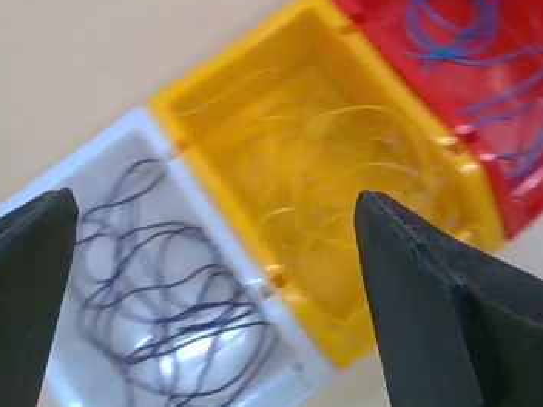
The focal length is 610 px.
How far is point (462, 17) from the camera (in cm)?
40.7
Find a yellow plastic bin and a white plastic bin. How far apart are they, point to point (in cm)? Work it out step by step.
Yellow plastic bin: at (296, 121), depth ≈ 40.1 cm
White plastic bin: at (292, 373), depth ≈ 32.7 cm
Gap in the image plane ≈ 14.0 cm
Depth gap = 40.1 - 32.7 = 7.4 cm
Total distance = √(gap in the image plane² + depth gap²) = √(14.0² + 7.4²) = 15.8 cm
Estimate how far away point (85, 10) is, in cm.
44.9
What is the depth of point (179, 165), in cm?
32.6
